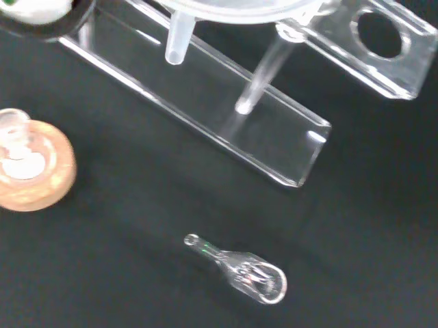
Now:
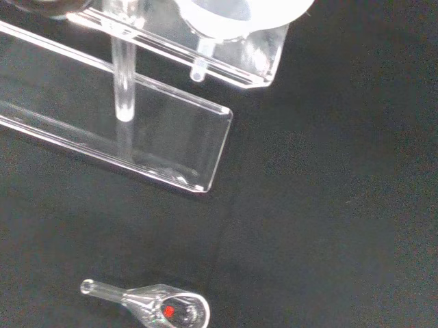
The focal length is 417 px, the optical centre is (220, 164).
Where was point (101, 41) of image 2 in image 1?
[231, 45]
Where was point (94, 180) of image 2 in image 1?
[208, 156]
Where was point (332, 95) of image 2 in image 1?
[417, 131]
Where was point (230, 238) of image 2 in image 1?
[310, 231]
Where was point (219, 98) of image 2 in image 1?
[319, 112]
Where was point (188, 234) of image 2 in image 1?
[276, 219]
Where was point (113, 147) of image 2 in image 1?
[227, 133]
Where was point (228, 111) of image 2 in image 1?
[328, 124]
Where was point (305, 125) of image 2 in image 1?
[389, 151]
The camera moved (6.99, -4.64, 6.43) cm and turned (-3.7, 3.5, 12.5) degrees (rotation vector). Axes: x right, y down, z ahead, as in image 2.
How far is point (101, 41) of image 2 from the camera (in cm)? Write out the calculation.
Same point in image 1: (231, 45)
Lens distortion: small
Corrected for the turn = (231, 45) rotated by (3.7, -3.5, -12.5) degrees = (176, 18)
Shift in x = 176 - 101 = 75 px
Pixels from centre = 176 - 220 = -44 px
Depth = (focal length · move right - pixels from centre · move ahead) / shift = (417 · 6.99 - (-44) · 6.43) / 75 = (2914.83 - (-282.92)) / 75 = 3197.75 / 75 = 42.6 cm
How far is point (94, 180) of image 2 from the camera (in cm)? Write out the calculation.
Same point in image 1: (208, 156)
Lens distortion: small
Corrected for the turn = (208, 156) rotated by (3.7, -3.5, -12.5) degrees = (178, 135)
Shift in x = 178 - 94 = 84 px
Pixels from centre = 178 - 220 = -42 px
Depth = (focal length · move right - pixels from centre · move ahead) / shift = (417 · 6.99 - (-42) · 6.43) / 84 = (2914.83 - (-270.06)) / 84 = 3184.89 / 84 = 37.9 cm
